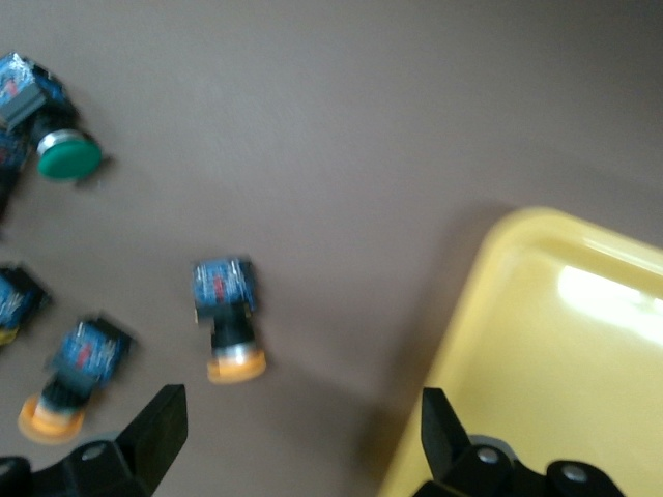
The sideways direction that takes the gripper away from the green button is right.
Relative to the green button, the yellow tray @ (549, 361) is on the right in the image.
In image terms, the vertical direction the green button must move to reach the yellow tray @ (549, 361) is down.
